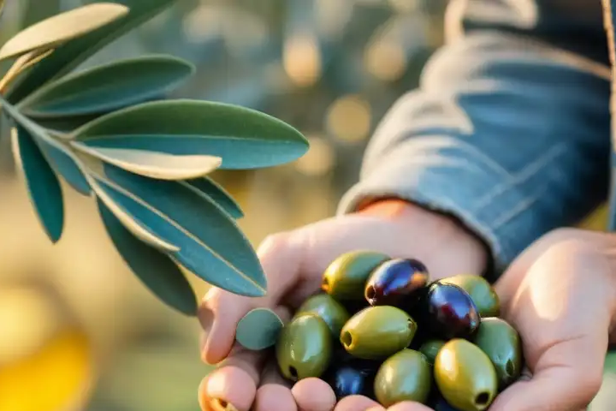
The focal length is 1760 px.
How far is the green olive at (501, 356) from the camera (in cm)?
49.9
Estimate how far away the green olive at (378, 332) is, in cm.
50.4
